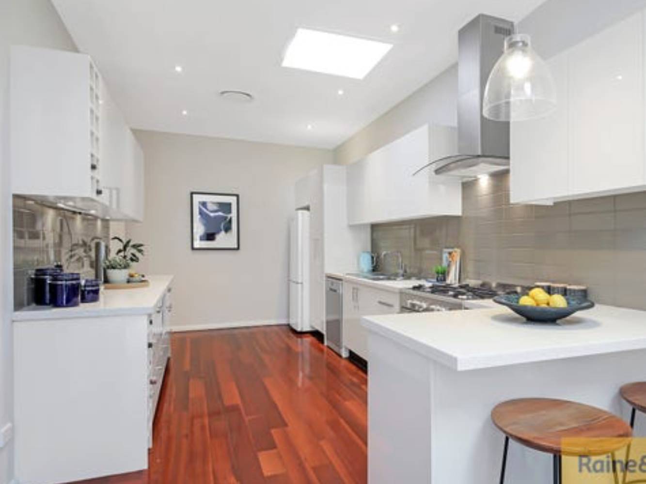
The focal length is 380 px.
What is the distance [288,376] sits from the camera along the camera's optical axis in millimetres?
3465

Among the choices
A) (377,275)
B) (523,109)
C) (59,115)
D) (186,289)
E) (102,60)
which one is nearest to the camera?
(523,109)

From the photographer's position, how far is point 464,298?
2.40 meters

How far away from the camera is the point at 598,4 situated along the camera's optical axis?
2.16m

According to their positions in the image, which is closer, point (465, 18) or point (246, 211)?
point (465, 18)

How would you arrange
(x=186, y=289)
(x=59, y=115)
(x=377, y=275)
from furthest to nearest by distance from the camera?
(x=186, y=289), (x=377, y=275), (x=59, y=115)

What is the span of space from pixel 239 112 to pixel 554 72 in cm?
338

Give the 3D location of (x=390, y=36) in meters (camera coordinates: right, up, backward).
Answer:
(0.51, 1.56, -2.86)

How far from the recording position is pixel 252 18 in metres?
2.65

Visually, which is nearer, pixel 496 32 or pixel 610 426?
pixel 610 426

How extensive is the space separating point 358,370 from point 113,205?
8.48 ft

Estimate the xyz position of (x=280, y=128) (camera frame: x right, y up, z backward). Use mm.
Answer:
(-570, 1529, -5098)

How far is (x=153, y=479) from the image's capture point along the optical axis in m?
1.98

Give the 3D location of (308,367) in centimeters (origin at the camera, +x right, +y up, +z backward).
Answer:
(-14, -124, -374)

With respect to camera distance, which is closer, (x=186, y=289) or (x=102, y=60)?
(x=102, y=60)

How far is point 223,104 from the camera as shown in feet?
13.9

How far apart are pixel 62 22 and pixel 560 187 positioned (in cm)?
343

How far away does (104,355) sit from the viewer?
79.4 inches

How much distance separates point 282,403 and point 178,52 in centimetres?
294

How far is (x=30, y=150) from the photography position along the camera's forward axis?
1983 millimetres

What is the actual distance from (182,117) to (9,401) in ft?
11.9

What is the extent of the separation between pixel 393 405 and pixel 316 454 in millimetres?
1007

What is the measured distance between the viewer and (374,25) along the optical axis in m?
2.72
